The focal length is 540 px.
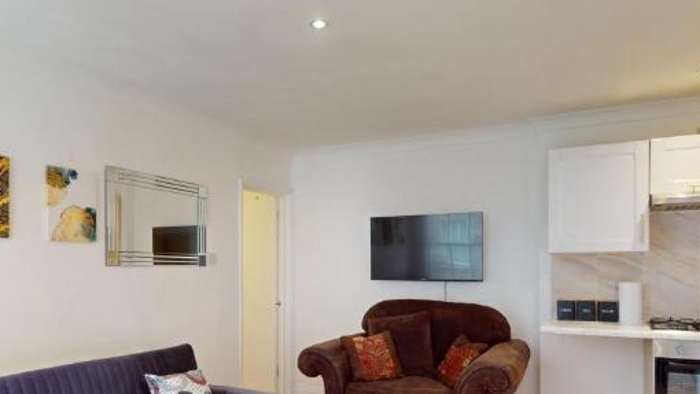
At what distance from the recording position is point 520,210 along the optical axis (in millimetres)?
4357

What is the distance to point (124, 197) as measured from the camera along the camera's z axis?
132 inches

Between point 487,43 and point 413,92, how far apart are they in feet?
2.63

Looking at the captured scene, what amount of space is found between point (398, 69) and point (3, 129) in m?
2.11

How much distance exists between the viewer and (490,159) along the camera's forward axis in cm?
452

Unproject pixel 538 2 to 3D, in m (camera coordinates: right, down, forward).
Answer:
(0.78, -0.79, 2.44)

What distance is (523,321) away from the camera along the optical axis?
4.25 meters

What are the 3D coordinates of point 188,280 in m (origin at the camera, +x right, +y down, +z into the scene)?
(-1.18, 0.62, 3.82)

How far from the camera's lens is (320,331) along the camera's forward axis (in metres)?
4.98

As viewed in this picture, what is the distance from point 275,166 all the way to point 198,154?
41.9 inches

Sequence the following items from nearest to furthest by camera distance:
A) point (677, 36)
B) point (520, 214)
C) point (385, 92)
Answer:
point (677, 36) → point (385, 92) → point (520, 214)

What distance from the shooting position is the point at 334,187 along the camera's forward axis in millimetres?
5106

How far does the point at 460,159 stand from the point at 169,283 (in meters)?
2.53

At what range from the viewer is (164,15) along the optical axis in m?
2.49

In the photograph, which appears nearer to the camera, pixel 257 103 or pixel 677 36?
pixel 677 36

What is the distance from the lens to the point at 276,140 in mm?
4812

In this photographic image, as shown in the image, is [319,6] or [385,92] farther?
[385,92]

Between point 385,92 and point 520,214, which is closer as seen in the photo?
point 385,92

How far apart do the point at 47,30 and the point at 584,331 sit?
11.2ft

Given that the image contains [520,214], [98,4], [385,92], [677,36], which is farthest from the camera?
[520,214]

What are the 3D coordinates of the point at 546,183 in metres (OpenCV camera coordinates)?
(1.48, -0.07, 4.24)

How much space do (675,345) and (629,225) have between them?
0.81 meters

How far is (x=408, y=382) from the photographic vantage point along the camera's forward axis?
12.0ft
